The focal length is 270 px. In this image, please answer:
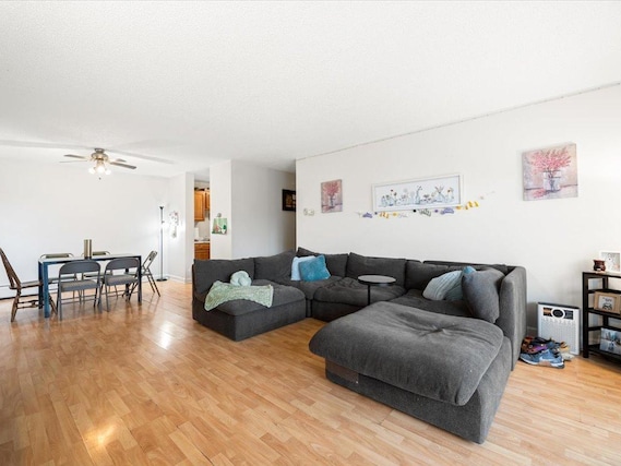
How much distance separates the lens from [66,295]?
5.10 meters

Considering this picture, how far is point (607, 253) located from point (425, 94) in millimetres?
2271

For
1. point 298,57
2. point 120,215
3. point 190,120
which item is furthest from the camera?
point 120,215

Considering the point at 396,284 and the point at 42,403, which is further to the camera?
the point at 396,284

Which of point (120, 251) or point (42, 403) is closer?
point (42, 403)

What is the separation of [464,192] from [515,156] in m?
0.62

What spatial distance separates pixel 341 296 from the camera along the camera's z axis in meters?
3.45

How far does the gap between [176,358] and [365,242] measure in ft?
9.92

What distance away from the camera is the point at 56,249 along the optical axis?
5.40 m

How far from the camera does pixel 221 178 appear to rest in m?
5.58

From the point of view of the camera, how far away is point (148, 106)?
2925 mm

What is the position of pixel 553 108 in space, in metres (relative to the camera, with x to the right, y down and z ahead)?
(2.54, -1.30, 2.92)

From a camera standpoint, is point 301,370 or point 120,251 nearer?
point 301,370

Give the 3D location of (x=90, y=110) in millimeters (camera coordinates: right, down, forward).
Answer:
(-2444, -1354, 2994)

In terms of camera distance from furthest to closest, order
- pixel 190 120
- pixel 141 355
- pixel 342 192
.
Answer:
pixel 342 192 > pixel 190 120 > pixel 141 355

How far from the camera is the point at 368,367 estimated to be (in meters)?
1.77

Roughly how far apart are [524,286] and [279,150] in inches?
151

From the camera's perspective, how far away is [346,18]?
5.74 ft

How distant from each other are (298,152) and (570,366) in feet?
14.2

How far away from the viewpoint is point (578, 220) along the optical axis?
2807 mm

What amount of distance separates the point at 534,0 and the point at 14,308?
6.16 metres

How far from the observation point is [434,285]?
3075mm

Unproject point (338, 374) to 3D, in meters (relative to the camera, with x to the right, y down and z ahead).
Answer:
(0.21, 1.05, 2.03)
